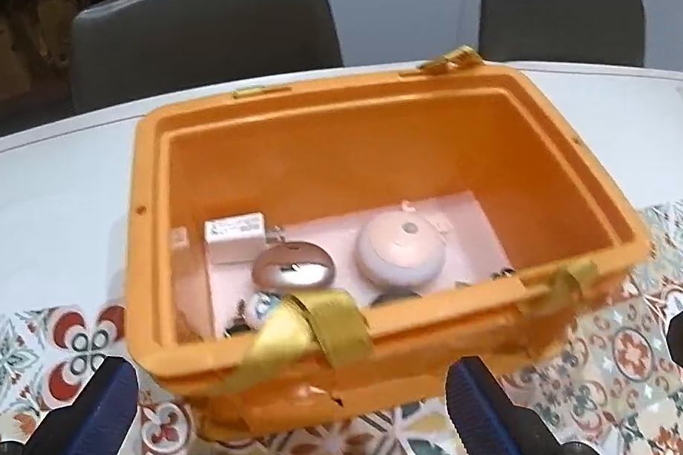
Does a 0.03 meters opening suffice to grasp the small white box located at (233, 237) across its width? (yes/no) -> No
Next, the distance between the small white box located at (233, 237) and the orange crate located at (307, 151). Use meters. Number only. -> 0.088
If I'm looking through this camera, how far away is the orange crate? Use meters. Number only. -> 0.338
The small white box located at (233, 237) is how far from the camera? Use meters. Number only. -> 0.354
